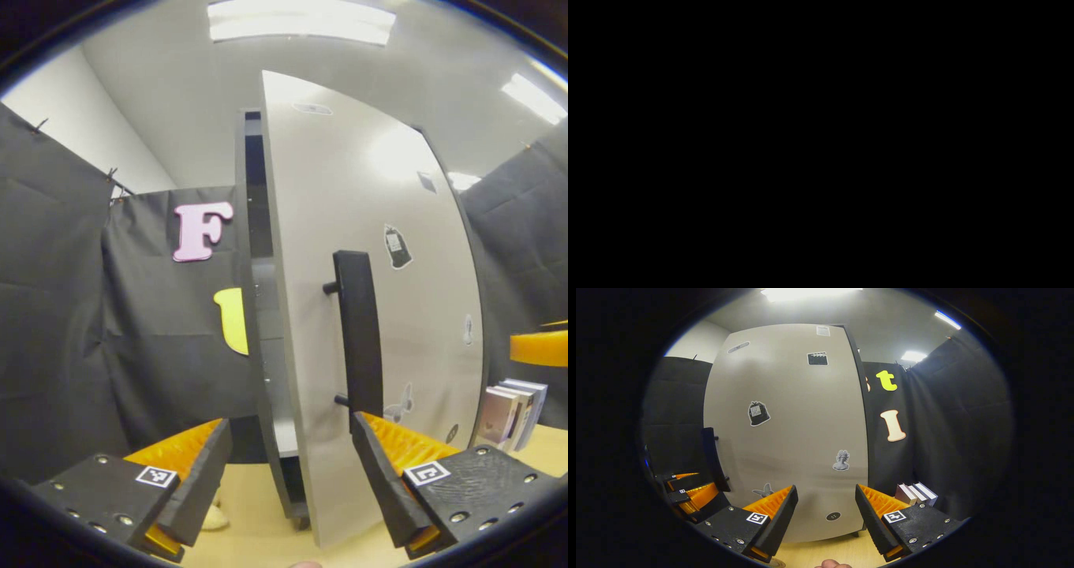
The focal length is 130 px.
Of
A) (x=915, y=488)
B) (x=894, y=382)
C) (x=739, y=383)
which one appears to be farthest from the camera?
(x=894, y=382)

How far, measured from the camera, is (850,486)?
0.255 meters

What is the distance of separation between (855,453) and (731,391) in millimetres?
297

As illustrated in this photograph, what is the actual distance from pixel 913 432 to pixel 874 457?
2.703 feet

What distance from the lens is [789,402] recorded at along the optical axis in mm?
218

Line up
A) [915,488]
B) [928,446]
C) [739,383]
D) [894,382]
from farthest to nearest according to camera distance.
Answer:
[894,382], [928,446], [915,488], [739,383]

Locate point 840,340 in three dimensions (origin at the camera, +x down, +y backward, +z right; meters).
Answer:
(-0.279, -0.249, 0.041)

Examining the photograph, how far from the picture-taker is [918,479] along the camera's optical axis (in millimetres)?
710

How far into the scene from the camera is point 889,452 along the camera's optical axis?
83.0cm

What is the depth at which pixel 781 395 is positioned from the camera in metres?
0.213

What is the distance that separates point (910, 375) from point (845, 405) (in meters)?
1.195

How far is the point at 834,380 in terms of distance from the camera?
24.4cm

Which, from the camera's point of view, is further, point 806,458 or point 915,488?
point 915,488

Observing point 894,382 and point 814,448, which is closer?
point 814,448

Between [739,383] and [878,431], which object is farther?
[878,431]

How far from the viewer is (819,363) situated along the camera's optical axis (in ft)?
0.766

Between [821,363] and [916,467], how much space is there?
1028 millimetres

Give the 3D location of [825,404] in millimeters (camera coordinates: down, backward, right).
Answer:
(-60, -239, -2)

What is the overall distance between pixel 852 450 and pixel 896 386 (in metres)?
1.084

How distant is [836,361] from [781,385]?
14.2cm

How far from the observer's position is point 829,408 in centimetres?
24.1

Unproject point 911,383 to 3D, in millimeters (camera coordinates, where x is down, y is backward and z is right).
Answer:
(-521, -897, 832)

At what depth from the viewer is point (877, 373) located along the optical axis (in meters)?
1.033
